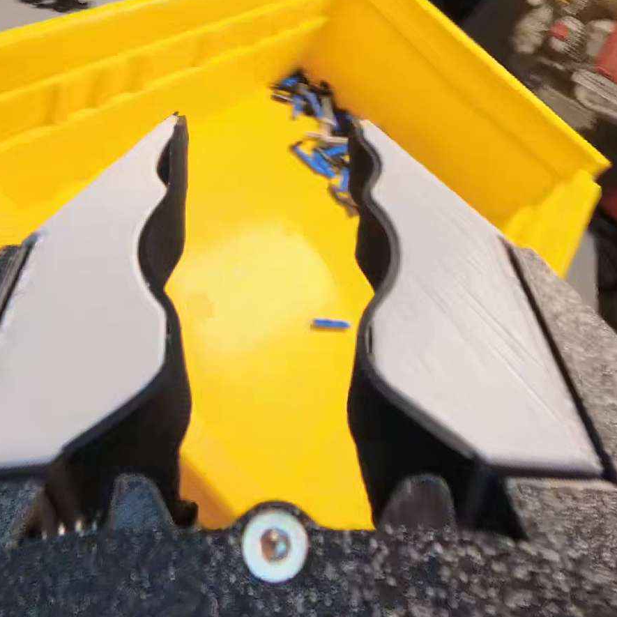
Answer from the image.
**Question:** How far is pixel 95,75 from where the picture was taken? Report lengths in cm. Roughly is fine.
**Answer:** 22 cm

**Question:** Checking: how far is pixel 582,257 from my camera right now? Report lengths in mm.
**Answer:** 475 mm

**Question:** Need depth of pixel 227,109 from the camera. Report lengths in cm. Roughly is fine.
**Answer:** 35 cm

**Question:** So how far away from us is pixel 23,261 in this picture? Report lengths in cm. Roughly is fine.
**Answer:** 9 cm

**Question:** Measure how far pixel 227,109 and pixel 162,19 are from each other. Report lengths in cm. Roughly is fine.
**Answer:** 12 cm

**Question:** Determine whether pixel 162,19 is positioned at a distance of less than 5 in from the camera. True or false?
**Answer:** false

